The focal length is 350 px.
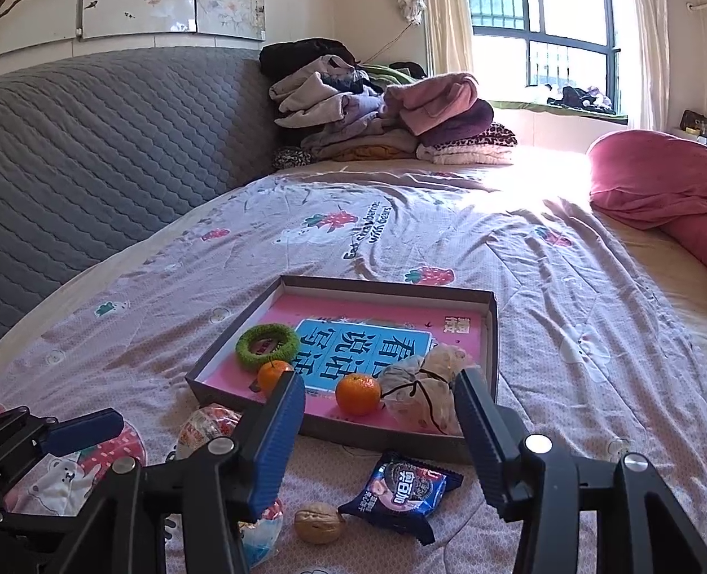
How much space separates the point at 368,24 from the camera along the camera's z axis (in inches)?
86.89

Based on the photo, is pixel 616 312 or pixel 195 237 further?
pixel 195 237

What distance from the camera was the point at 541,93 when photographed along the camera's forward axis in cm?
234.2

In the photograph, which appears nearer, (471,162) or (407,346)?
(407,346)

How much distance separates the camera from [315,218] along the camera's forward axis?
0.743 m

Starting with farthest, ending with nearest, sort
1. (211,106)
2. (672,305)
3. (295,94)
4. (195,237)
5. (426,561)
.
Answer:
(295,94) → (211,106) → (195,237) → (672,305) → (426,561)

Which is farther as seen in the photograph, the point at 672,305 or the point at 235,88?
the point at 235,88

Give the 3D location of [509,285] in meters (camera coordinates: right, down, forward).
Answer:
(0.226, -0.003, 0.466)

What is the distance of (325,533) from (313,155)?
1396 mm

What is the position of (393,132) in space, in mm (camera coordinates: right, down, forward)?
(152, -618, 1283)

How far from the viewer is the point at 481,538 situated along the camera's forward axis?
0.185m

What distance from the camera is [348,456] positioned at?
0.886 ft

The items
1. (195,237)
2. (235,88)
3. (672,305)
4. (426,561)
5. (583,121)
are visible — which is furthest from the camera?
(583,121)

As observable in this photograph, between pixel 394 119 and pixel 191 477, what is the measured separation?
1.428m

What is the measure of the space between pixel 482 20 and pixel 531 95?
975mm

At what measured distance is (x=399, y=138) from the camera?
4.165ft

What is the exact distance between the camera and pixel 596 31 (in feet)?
6.647

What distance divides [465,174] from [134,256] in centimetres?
91.7

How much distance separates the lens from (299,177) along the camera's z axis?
1.080 meters

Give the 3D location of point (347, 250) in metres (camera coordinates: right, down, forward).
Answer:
(-0.010, -0.063, 0.605)

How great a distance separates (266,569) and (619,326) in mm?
473

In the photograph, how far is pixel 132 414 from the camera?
0.313 meters

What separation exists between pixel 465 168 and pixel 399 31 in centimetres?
196.5
